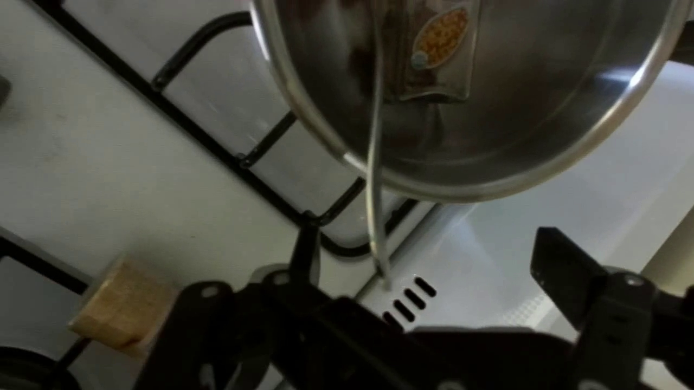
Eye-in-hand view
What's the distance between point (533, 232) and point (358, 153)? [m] 0.158
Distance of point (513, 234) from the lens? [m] 0.263
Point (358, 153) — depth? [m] 0.158
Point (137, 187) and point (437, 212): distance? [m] 0.202
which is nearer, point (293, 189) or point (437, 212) point (293, 189)
